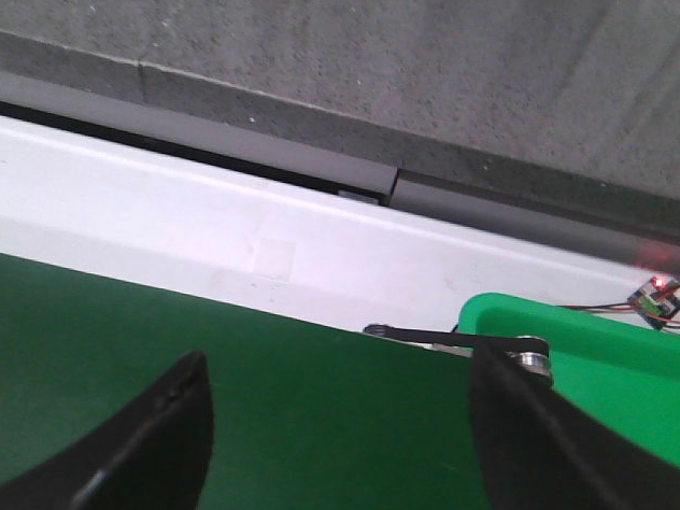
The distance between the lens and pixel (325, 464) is 28 centimetres.
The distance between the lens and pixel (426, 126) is 43 centimetres.
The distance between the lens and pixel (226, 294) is 40 centimetres.
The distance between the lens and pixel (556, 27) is 58 centimetres.
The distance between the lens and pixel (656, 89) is 54 centimetres.
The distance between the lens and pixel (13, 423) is 26 centimetres.
